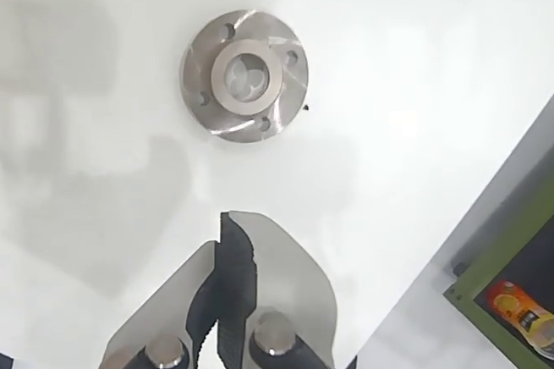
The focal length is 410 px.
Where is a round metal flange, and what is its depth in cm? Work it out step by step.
Location: (245, 65)
Edges: (244, 10), (244, 141)
Size in the image = 141 - 10 = 131 px
Physical size ≈ 5.7 cm
Distance from the camera = focal length * physical size / size in the image = 410 * 5.7 / 131 = 17.8 cm
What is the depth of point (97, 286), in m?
0.23
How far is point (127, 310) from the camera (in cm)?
23.6
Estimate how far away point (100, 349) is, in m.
0.25
